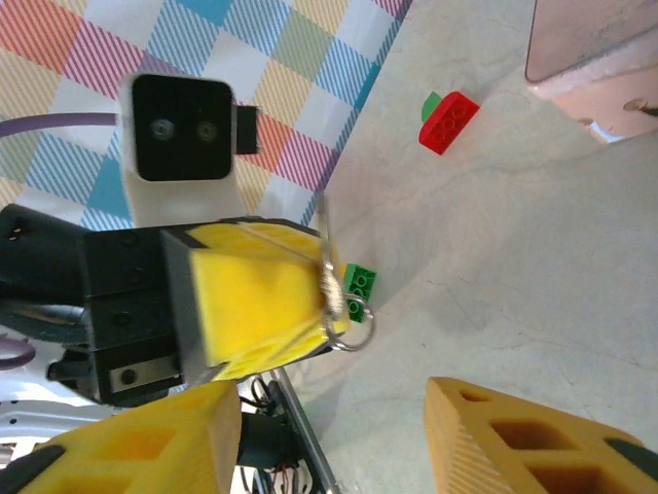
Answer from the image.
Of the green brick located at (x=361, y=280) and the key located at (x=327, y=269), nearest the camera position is the key.
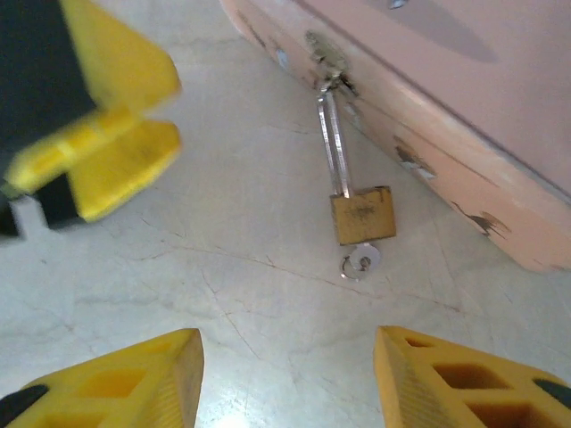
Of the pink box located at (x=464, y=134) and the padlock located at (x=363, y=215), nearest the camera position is the pink box.
